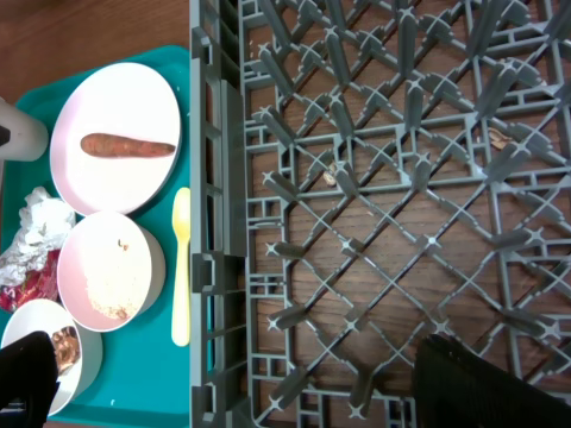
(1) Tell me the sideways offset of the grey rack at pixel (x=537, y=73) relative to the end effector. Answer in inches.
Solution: 8.9 in right.
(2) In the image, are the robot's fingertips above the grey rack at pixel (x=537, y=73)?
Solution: No.
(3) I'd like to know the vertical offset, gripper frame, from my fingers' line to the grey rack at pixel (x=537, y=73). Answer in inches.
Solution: 1.9 in up.
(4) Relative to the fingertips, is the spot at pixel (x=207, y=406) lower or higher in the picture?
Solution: Lower.
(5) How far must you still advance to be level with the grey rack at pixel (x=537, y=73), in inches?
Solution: 9.1 in.
